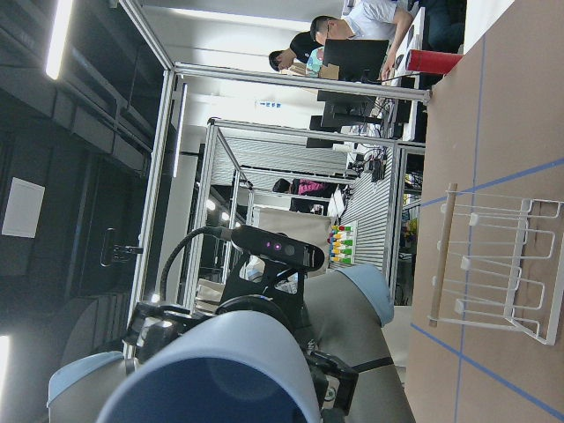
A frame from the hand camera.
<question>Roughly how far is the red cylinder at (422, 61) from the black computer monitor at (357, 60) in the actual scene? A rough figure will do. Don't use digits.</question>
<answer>eighty-nine centimetres</answer>
